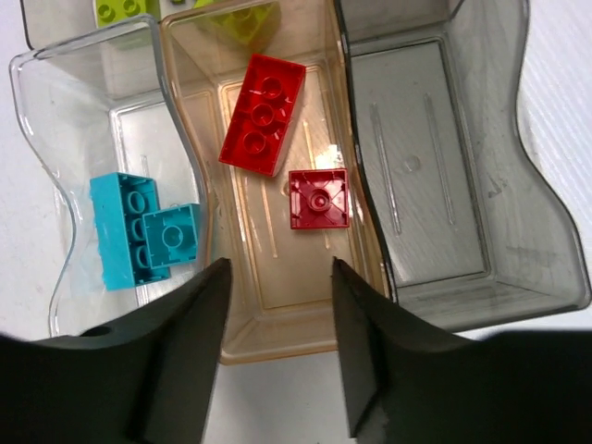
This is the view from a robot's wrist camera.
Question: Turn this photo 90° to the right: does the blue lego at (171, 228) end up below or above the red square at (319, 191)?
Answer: Above

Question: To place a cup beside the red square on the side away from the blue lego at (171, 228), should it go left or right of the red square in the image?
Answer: Right

